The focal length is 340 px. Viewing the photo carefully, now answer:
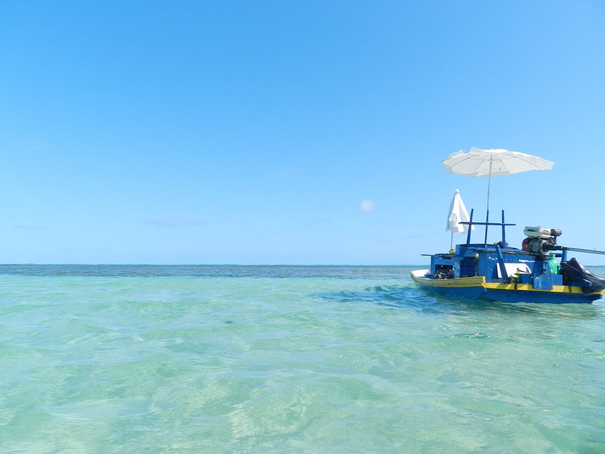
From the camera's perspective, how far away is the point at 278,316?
9055mm

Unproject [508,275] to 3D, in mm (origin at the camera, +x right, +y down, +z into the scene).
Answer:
(6354, 1506, 10555)

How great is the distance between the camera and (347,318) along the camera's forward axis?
29.1 ft

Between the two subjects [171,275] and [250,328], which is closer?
[250,328]

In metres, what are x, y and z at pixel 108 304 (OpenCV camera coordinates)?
(-6.54, 2.62, 11.55)

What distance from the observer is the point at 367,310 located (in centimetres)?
1029

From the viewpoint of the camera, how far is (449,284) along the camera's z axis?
38.9 ft

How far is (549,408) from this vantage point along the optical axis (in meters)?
3.47

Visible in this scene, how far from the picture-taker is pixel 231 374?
4523 millimetres

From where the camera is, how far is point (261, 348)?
19.2ft

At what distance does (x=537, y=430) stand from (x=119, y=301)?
12964 millimetres

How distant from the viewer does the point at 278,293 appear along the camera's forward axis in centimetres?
1573

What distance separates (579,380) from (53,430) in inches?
231

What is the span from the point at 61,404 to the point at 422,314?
8.22m

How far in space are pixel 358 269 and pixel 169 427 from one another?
198 ft

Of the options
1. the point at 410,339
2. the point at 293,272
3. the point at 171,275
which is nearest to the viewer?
the point at 410,339

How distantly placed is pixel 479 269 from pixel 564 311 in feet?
8.34

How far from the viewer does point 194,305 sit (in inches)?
450

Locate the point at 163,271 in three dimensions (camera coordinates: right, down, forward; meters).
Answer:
(-18.41, 5.96, 45.47)

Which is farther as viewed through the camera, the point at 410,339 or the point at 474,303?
the point at 474,303

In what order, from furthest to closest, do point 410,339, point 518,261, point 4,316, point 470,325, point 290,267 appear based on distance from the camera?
1. point 290,267
2. point 518,261
3. point 4,316
4. point 470,325
5. point 410,339

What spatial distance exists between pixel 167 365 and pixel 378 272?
4409cm

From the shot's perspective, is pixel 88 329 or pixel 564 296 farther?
pixel 564 296
